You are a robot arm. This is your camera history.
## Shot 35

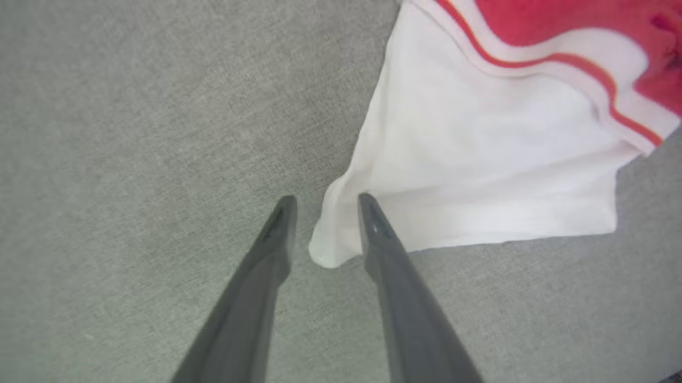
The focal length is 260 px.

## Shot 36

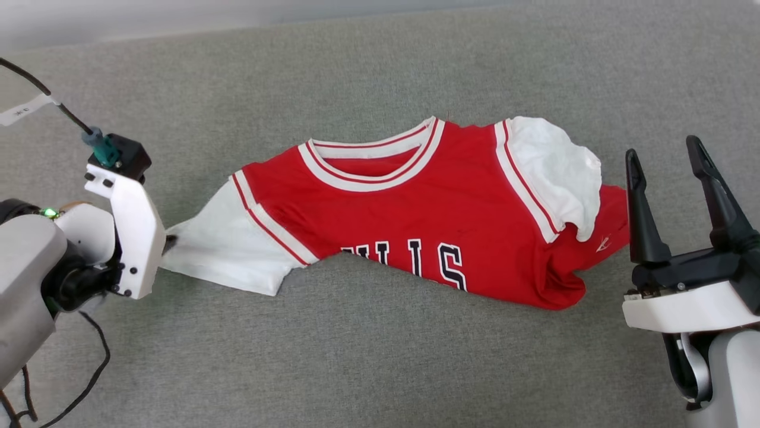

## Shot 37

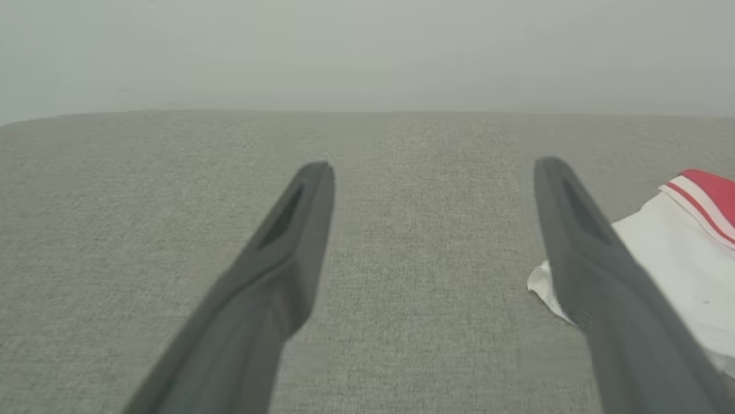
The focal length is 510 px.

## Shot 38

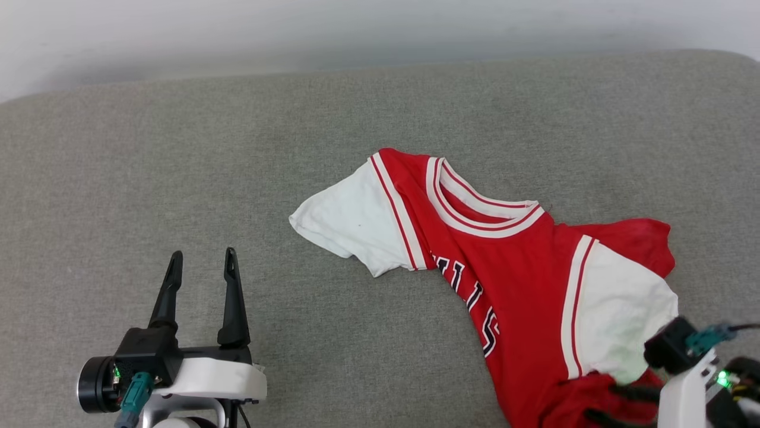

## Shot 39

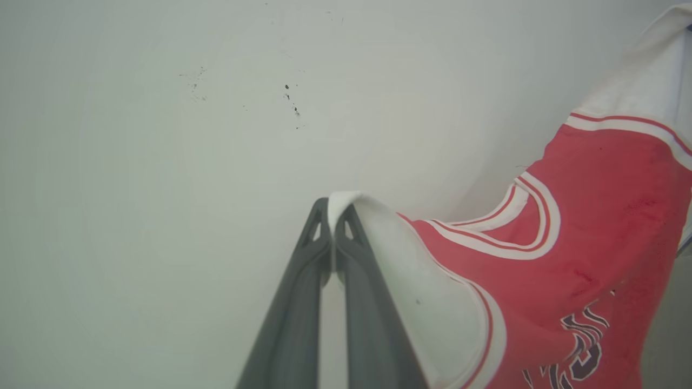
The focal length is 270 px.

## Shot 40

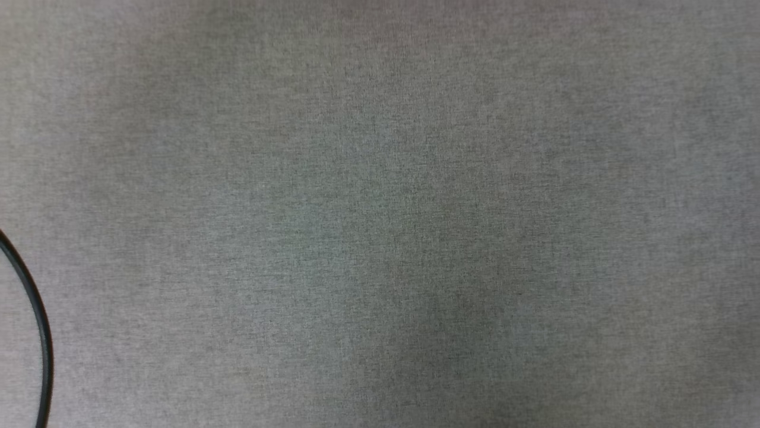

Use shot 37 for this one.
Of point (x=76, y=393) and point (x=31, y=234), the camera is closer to point (x=76, y=393).
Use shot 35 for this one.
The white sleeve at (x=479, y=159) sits 11.3 cm from the camera.
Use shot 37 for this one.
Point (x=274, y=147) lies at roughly 39.2 cm from the camera.
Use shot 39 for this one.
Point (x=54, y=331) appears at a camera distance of 27.0 cm.
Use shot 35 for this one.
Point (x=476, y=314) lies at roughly 13.4 cm from the camera.
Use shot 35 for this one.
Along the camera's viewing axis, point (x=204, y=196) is 12.6 cm out.
